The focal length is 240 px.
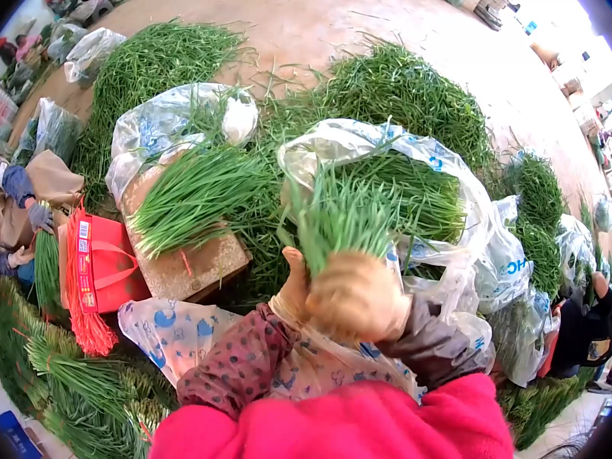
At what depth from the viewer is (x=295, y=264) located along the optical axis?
31.0cm

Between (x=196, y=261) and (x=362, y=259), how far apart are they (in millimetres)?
514

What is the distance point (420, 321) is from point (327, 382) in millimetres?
163

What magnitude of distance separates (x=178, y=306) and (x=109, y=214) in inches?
33.21

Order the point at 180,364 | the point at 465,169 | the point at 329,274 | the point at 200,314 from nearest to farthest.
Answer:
the point at 329,274 → the point at 180,364 → the point at 200,314 → the point at 465,169

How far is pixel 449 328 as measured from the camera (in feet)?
0.911

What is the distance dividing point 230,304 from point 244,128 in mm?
641

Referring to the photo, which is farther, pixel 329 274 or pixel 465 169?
pixel 465 169

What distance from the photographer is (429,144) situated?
0.577 metres

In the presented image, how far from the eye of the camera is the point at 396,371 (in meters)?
0.362

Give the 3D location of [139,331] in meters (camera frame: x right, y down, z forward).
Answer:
(-0.382, 0.234, 0.400)

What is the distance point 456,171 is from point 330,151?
15.49 inches

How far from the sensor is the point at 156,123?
714mm

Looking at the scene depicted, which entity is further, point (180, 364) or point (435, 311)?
point (180, 364)

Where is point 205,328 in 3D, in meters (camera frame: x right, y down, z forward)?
(-0.223, 0.222, 0.456)

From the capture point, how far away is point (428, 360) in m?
0.255

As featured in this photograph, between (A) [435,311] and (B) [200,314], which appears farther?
(B) [200,314]

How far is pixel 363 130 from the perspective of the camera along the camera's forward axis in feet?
2.043

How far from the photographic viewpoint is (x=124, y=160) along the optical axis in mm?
589

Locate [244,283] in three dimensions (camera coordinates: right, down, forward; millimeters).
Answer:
(-196, 175, 724)

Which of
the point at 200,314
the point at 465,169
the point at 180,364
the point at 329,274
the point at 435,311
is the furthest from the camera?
the point at 465,169

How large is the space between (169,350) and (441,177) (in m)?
0.879

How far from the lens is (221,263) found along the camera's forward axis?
0.608m
